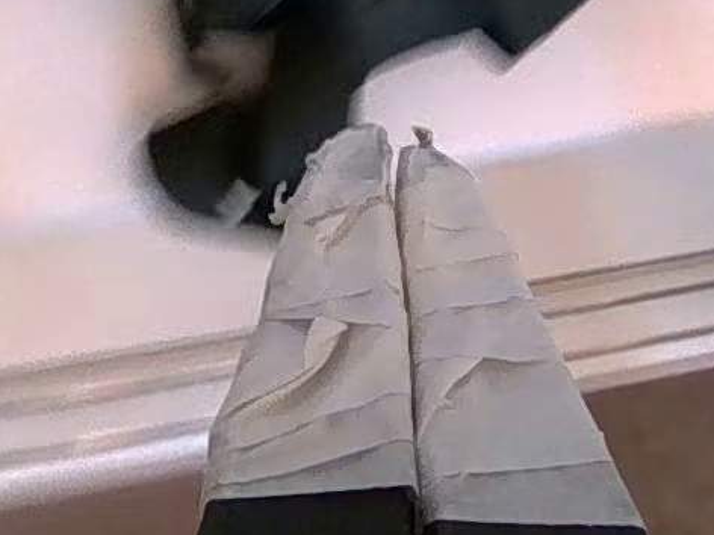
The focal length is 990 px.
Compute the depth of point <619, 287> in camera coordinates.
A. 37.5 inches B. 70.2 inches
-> A
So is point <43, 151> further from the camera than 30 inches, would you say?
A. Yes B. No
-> B
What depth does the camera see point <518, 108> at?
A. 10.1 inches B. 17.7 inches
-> B
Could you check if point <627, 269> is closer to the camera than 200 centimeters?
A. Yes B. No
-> A
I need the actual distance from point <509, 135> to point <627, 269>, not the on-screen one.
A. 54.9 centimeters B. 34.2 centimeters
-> A
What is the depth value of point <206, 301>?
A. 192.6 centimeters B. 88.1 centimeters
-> B
